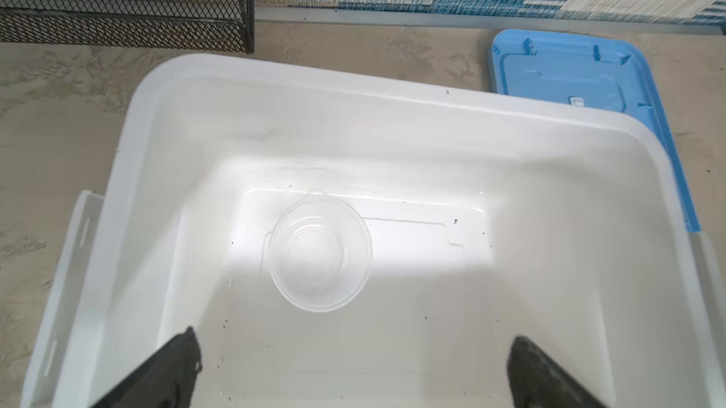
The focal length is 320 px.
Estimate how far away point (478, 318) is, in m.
0.33
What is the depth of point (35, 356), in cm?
14.4
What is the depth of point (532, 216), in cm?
29.9
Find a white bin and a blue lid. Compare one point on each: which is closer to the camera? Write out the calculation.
White bin: pixel (359, 88), depth ≈ 18.6 cm
Blue lid: pixel (606, 79), depth ≈ 44.5 cm
Compare the depths: 18.6 < 44.5
Closer: white bin
